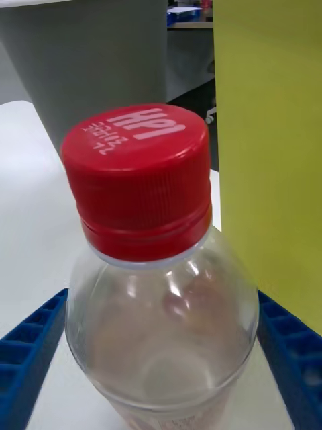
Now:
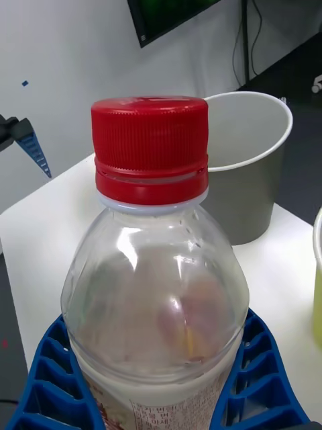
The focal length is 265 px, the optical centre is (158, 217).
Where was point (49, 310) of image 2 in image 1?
out of view
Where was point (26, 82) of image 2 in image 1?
out of view
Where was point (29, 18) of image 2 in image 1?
out of view
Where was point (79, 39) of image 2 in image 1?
out of view
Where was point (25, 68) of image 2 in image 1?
out of view
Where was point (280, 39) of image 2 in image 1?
[176, 79]
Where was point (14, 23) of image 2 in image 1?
out of view
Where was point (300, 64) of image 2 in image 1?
[194, 102]
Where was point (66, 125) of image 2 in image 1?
out of view
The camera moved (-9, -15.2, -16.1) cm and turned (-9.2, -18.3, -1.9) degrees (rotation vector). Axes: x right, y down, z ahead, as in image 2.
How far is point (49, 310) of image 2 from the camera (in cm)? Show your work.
Same point in image 1: out of view, so can't triangulate
Estimated depth ≈ 56.6 cm
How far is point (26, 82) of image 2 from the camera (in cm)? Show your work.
Same point in image 1: out of view, so can't triangulate
Estimated depth ≈ 140.9 cm
